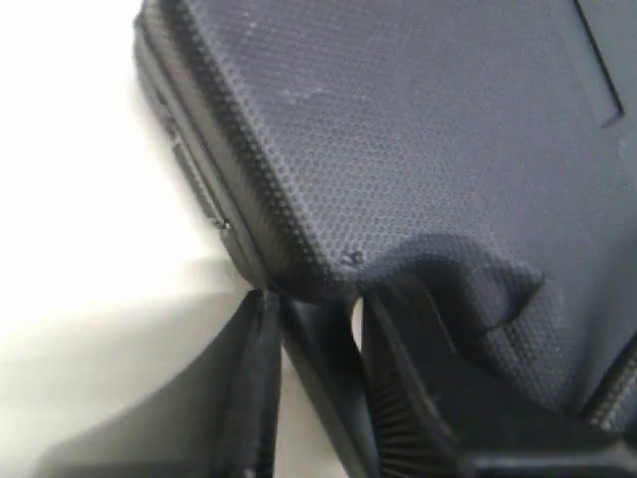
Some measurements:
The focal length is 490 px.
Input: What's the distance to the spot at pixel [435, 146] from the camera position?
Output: About 12.8 cm from the camera.
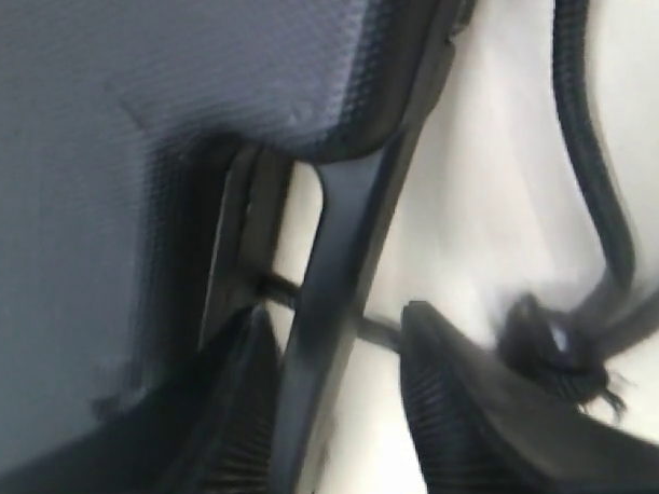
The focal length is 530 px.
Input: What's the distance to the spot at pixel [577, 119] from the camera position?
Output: About 12.6 cm from the camera.
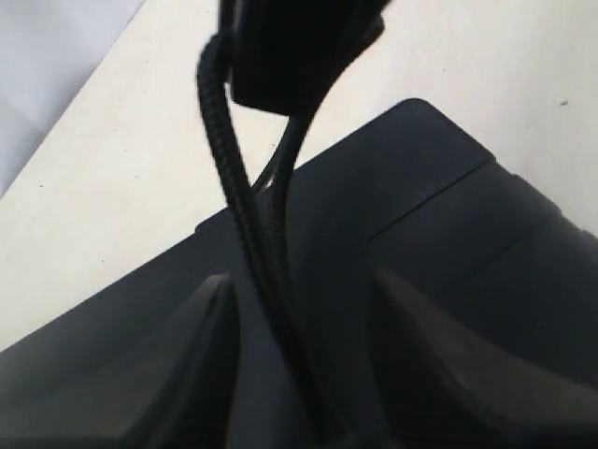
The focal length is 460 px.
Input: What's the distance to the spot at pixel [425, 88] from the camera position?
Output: About 33.5 cm from the camera.
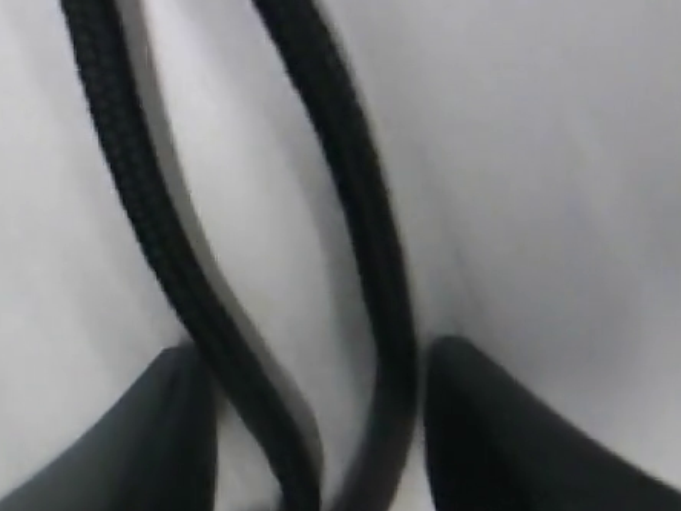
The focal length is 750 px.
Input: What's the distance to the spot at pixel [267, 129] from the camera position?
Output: About 10.9 cm from the camera.
